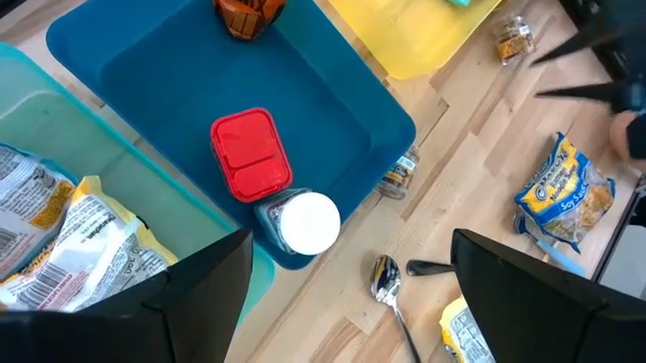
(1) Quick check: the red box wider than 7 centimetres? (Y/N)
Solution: N
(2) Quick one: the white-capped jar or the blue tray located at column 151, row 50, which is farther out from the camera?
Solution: the blue tray
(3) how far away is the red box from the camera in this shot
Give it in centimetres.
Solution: 24.4 centimetres
